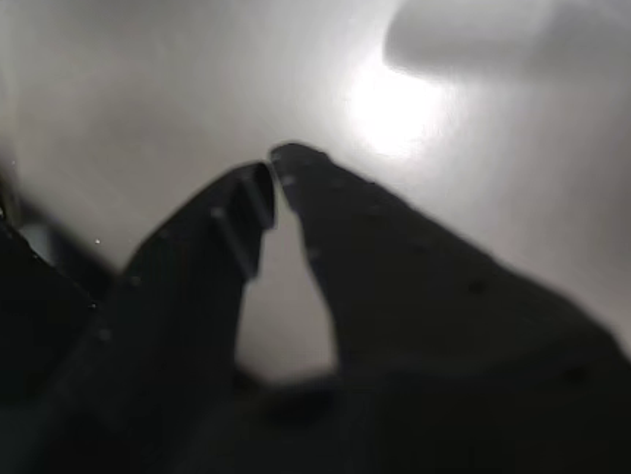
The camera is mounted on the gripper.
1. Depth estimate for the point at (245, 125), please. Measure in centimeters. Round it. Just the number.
17
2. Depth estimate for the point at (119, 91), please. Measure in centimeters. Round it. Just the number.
19
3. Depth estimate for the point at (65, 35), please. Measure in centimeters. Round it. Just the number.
18
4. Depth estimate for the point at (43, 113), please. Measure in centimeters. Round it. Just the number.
22
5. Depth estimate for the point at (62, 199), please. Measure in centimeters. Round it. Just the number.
25
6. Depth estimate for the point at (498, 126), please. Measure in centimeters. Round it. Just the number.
13
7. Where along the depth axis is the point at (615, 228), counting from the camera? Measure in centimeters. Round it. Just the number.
12
